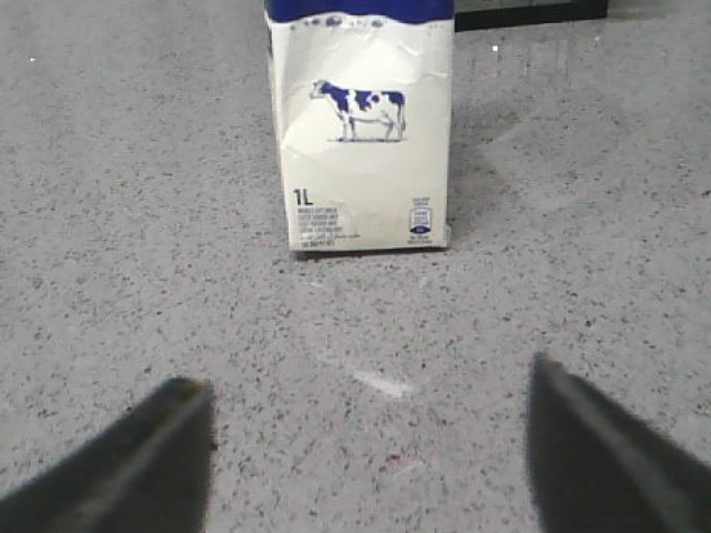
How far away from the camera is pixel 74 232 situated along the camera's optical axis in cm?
38.6

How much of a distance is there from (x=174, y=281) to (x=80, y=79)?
246 millimetres

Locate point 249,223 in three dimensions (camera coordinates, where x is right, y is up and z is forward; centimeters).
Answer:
(-5.4, 2.2, 38.3)

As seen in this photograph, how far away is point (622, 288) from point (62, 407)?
0.776 feet

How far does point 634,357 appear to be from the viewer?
0.973ft

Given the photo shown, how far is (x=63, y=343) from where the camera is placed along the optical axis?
32.4 centimetres

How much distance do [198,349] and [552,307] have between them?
0.15 meters

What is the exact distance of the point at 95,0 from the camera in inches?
25.29

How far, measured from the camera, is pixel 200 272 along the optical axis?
1.165ft

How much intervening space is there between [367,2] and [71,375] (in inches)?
7.43

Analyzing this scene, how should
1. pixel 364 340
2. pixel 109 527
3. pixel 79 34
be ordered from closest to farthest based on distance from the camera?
pixel 109 527, pixel 364 340, pixel 79 34

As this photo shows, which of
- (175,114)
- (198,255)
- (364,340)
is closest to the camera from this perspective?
(364,340)

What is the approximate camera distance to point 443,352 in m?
0.31

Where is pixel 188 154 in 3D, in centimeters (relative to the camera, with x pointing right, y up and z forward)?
(-9.7, 6.5, 43.8)

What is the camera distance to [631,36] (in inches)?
20.68

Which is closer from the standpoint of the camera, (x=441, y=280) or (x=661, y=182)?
(x=441, y=280)

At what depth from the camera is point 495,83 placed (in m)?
0.48

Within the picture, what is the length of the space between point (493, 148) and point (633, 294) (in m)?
0.13

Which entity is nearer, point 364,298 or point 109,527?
point 109,527

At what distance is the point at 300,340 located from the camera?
0.32 metres

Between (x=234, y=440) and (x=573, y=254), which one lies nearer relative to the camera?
(x=234, y=440)

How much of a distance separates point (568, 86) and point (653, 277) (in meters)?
0.18

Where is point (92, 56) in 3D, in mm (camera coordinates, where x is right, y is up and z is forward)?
(-192, 154, 554)
